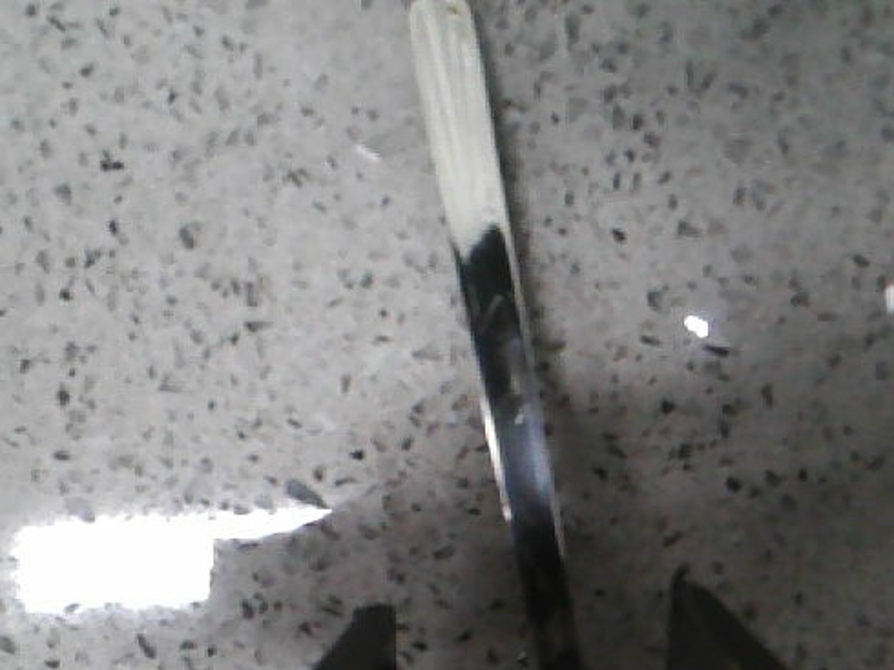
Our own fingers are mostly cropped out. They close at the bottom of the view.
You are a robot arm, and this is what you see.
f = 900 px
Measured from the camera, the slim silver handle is five inches away.
